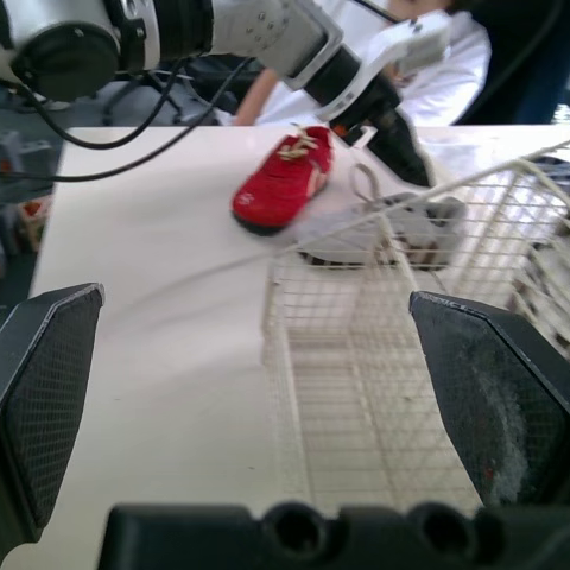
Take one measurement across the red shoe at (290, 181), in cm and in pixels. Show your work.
Real size ≈ 6.6 cm
Endpoints: (266, 160), (309, 199)
Size in pixels = √((309 - 266)² + (199 - 160)²) = 58 px
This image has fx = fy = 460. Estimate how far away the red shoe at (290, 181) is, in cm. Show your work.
Distance from the camera = focal length · real size / size in pixels = 460 · 6.6 / 58 = 52.3 cm
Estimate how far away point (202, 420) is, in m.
0.318
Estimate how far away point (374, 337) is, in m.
0.365
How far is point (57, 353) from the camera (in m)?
0.074
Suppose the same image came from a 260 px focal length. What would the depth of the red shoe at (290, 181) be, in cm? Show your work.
Distance from the camera = focal length · real size / size in pixels = 260 · 6.6 / 58 = 29.6 cm
